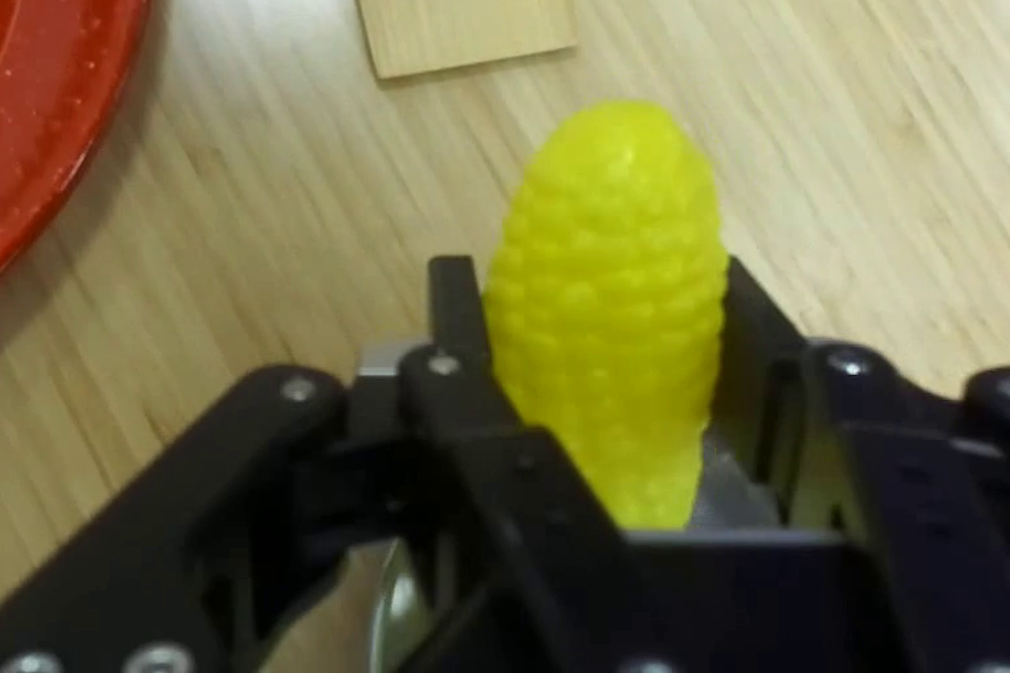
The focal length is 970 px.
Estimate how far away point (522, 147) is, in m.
0.266
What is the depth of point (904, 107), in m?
0.281
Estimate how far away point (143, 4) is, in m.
0.239
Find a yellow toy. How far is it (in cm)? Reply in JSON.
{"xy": [603, 300], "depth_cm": 14.5}
